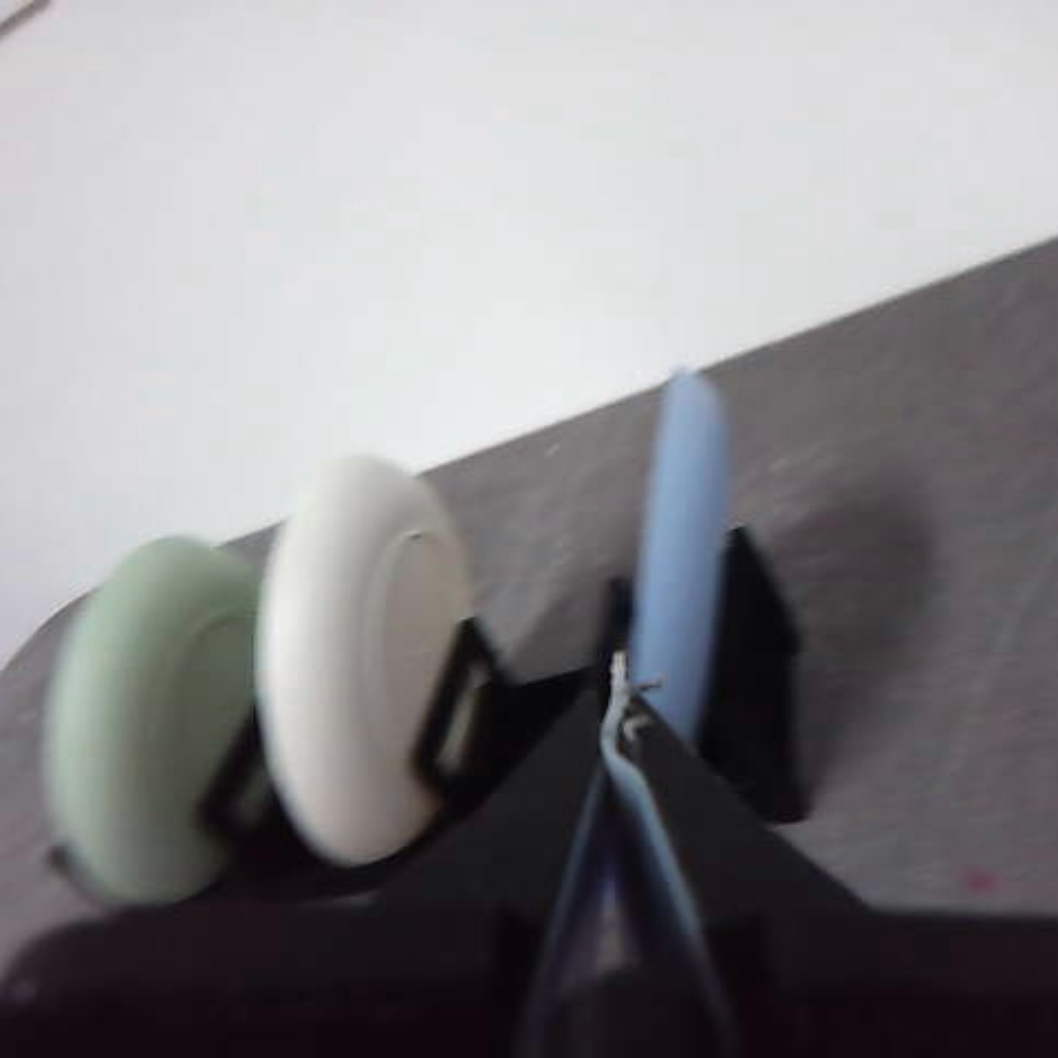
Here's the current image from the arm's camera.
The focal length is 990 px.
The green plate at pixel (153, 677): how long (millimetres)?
181
